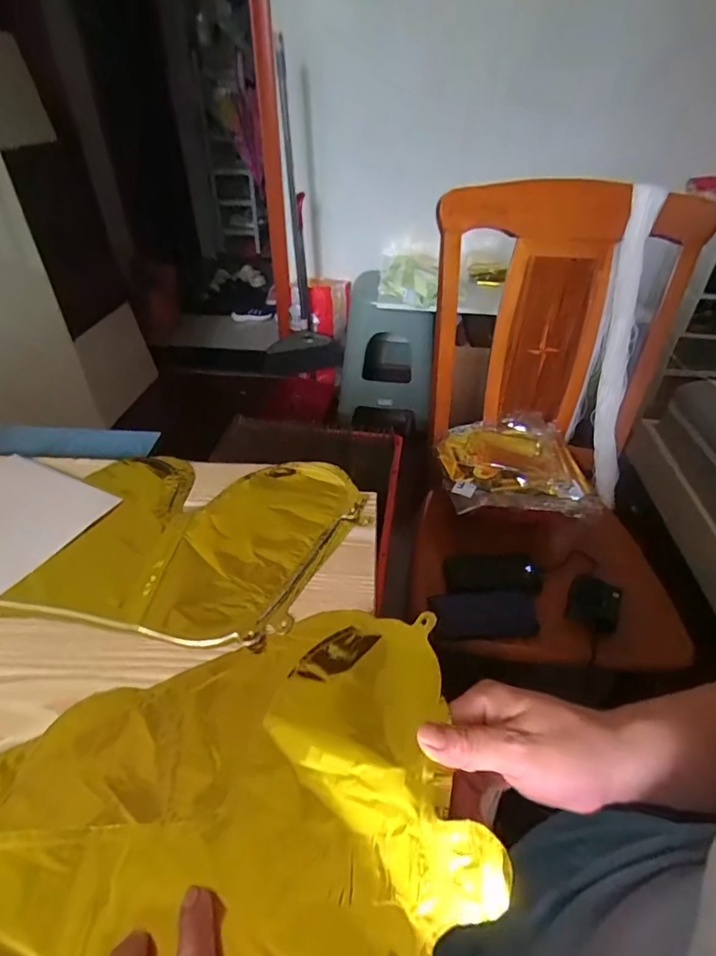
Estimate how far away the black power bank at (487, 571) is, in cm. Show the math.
Endpoints: (443, 572), (542, 574)
Real size: about 17.0 cm
Size in pixels = sqrt((542 - 443)^2 + (574 - 572)^2) = 99 px
Focal length: about 480 px
Distance from the camera = focal length * real size / size in pixels = 480 * 17.0 / 99 = 82.4 cm
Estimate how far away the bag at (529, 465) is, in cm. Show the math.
Endpoints: (437, 447), (601, 508)
Real size: about 33.3 cm
Size in pixels = sqrt((601 - 437)^2 + (508 - 447)^2) = 175 px
Distance from the camera = focal length * real size / size in pixels = 480 * 33.3 / 175 = 91.3 cm
